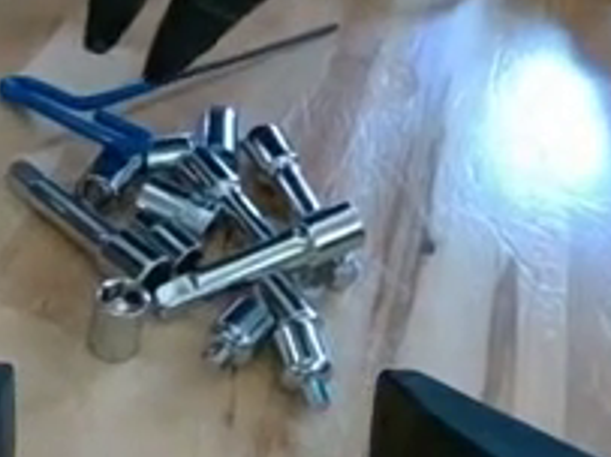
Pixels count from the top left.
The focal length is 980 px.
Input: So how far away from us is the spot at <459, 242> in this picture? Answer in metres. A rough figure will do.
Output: Roughly 0.37 m.
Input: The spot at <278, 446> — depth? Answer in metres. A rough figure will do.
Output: 0.28 m, roughly.
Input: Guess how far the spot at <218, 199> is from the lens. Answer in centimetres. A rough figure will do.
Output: Approximately 33 cm.
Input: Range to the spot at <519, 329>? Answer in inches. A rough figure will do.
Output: Depth: 14 in.
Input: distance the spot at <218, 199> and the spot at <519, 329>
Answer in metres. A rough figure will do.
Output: They're about 0.11 m apart.
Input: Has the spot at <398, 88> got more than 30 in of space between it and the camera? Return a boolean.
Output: false
